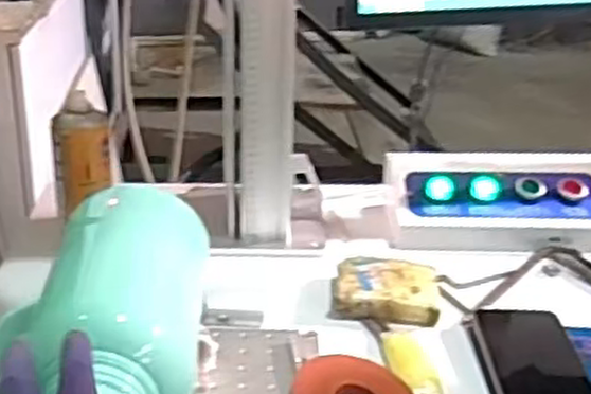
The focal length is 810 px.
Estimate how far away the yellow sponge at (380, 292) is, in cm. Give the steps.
Opposite edges: (331, 288), (440, 296)
Actual span ≈ 11.0 cm
Apparent span = √((440 − 331)² + (296 − 288)²) = 109 px
Distance from the camera = focal length × actual span / apparent span = 810 × 11.0 / 109 = 81.7 cm
